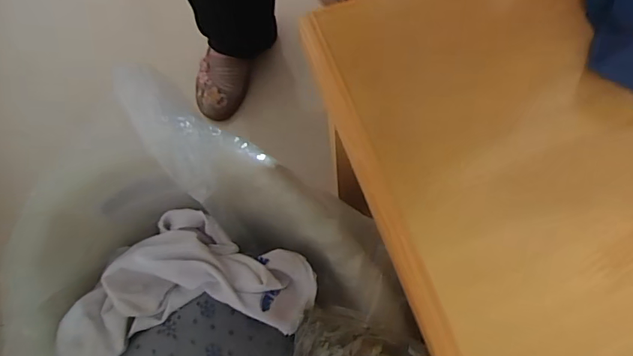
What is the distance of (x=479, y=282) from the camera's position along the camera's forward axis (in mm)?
200

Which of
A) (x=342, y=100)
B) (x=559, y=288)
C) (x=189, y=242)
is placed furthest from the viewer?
(x=189, y=242)

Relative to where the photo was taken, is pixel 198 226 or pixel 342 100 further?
pixel 198 226

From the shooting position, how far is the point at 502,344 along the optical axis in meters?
0.189

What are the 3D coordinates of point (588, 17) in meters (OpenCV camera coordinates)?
(0.161, -0.095, 0.247)

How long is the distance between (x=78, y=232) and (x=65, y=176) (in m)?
0.052

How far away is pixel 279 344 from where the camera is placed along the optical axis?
0.370m

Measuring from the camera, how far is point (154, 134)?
333 mm

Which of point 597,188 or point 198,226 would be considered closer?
point 597,188

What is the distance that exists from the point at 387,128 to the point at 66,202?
0.268 m

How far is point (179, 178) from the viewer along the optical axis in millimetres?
349

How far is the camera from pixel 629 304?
191 mm

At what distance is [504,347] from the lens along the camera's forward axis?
0.189m

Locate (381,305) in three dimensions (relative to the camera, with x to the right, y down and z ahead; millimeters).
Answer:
(63, 122, 402)

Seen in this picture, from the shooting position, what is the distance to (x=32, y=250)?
0.349 meters

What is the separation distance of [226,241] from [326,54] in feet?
0.710

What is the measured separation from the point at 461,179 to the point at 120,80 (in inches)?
9.77

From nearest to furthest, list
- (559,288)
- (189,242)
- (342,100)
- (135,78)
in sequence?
(559,288)
(342,100)
(135,78)
(189,242)

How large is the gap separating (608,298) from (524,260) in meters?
0.042

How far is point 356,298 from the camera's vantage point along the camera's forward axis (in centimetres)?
40.7

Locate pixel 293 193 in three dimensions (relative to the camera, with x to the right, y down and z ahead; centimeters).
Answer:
(-1.9, 1.4, 37.3)
